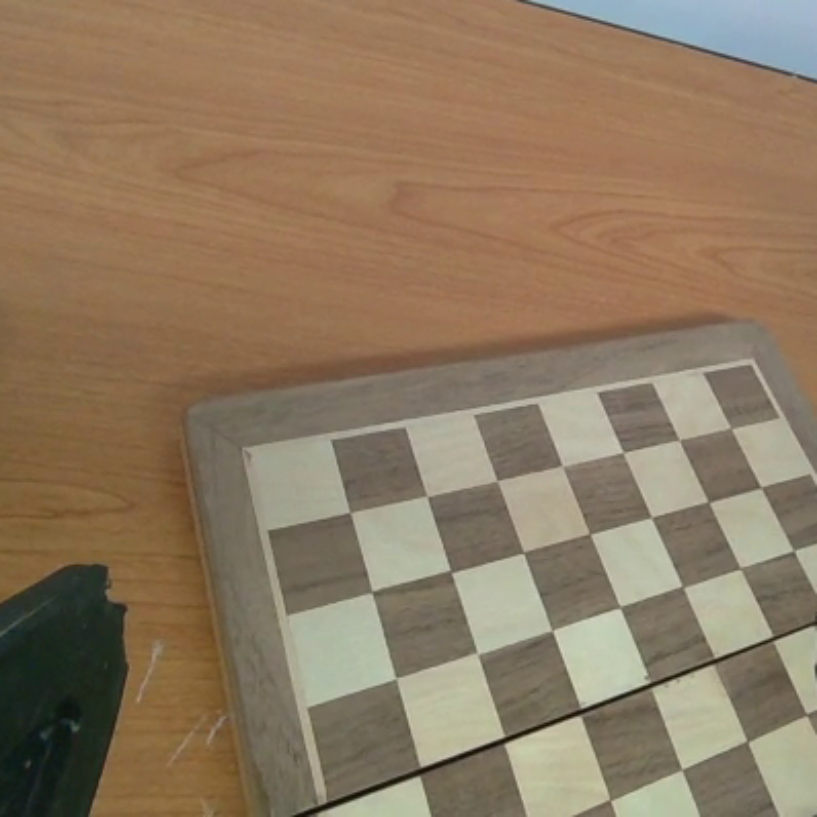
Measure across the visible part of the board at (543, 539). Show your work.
Actual size ≈ 14.6 cm
Opposite edges: (511, 358), (577, 724)
Size in pixels = √((577 − 511)² + (724 − 358)²) = 372 px
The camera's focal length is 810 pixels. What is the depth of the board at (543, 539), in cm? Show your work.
Depth = focal length × actual size / size in pixels = 810 × 14.6 / 372 = 31.8 cm
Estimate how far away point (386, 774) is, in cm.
25.2
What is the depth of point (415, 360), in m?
0.367
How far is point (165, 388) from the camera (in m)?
0.323
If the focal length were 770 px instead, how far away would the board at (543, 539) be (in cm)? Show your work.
Depth = focal length × actual size / size in pixels = 770 × 14.6 / 372 = 30.2 cm
